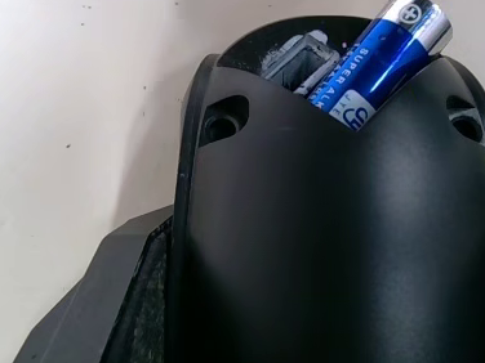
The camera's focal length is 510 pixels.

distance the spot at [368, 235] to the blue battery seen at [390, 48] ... 3.4 centimetres
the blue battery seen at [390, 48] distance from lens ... 8.7 centimetres
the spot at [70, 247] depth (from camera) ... 11.0 centimetres
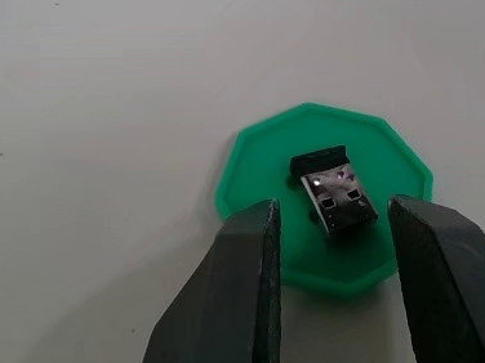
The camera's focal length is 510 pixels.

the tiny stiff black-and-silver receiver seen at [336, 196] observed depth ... 11.2 centimetres
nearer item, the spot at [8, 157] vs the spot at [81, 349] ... the spot at [81, 349]
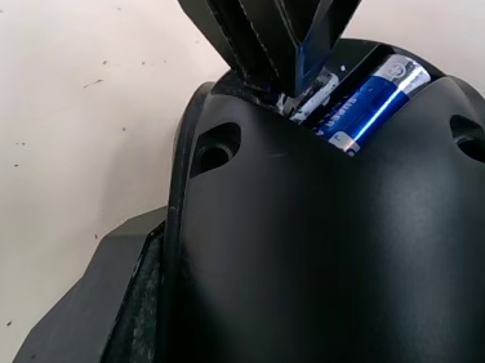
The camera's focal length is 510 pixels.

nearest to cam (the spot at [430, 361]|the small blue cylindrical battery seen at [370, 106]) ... the spot at [430, 361]
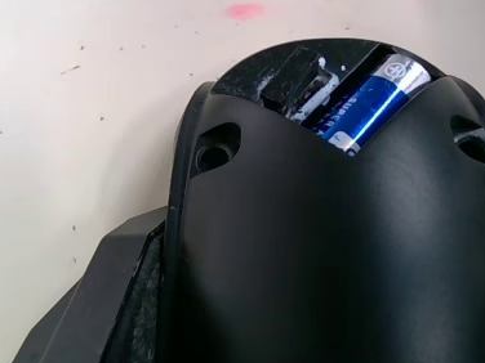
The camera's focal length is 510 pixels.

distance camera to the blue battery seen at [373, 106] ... 8.5 centimetres
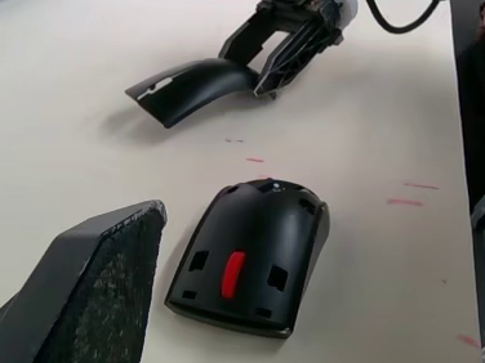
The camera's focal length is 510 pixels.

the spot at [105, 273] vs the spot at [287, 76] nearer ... the spot at [105, 273]
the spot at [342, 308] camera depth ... 23.6 centimetres
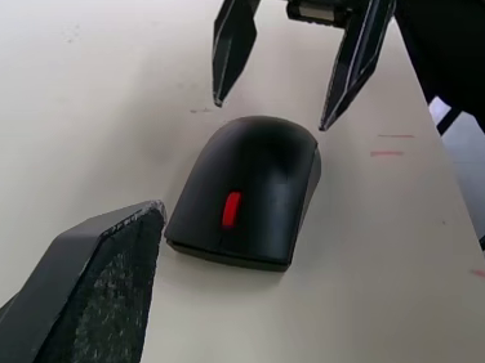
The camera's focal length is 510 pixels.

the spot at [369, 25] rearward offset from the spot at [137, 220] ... 13.6 centimetres
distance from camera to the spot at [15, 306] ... 6.6 centimetres
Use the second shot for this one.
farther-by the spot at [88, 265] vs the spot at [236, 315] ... 5.2 centimetres
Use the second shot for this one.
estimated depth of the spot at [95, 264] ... 11.7 centimetres
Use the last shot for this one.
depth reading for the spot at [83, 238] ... 7.8 centimetres
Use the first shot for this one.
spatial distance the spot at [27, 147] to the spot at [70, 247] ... 2.8 centimetres
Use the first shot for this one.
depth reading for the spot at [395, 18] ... 8.7 centimetres
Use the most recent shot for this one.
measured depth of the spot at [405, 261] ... 23.1 centimetres
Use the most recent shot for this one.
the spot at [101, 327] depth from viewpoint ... 7.4 centimetres
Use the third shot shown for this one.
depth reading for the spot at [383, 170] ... 7.8 centimetres
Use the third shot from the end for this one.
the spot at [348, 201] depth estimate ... 7.5 centimetres
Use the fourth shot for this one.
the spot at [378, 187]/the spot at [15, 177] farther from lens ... the spot at [15, 177]
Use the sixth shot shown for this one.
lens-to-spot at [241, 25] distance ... 26.0 centimetres
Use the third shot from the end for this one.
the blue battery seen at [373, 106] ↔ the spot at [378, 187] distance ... 1.7 centimetres
